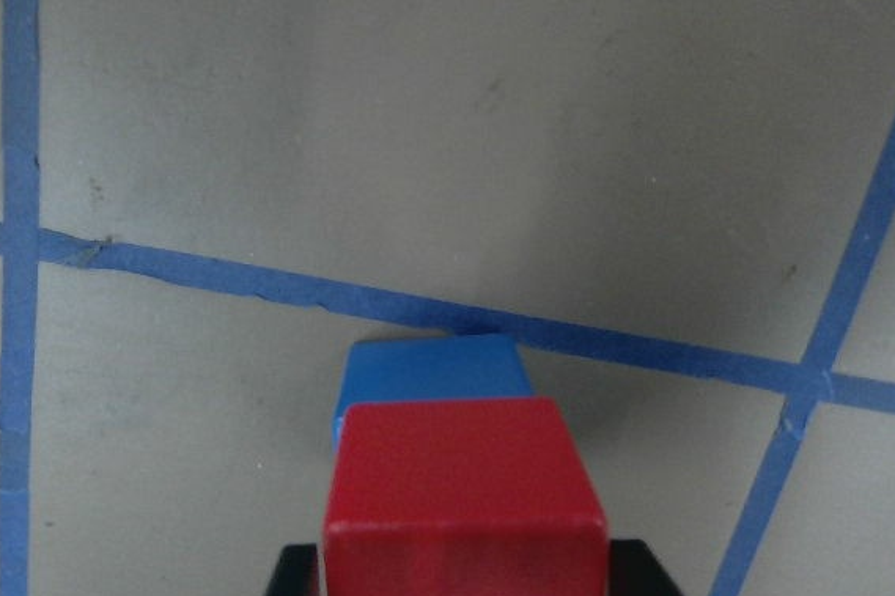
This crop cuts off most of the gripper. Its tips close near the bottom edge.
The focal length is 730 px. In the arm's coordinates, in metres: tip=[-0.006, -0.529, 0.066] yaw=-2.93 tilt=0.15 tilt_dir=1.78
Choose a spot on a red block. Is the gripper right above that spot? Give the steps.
Red block: pixel (464, 527)
Spot straight below the gripper: (461, 577)
Gap right in the picture: about -0.001 m
Gap up in the picture: about 0.030 m
Picture right, in the arm's axes = (cos(yaw), sin(yaw)) = (cos(-2.93), sin(-2.93)) = (-0.978, -0.210)
Picture up, in the arm's axes = (-sin(yaw), cos(yaw)) = (0.210, -0.978)
Move = gap right * picture right + gap up * picture up = -0.001 * (-0.978, -0.210) + 0.030 * (0.210, -0.978) = (0.007, -0.029) m
Goal = tip + move = (-0.006, -0.529) + (0.007, -0.029) = (0.001, -0.558) m
Length of the move = sqrt(0.007^2 + (-0.029)^2) = 0.030 m
Lined up (within 0.02 m)? 0.030 >= 0.02, so no
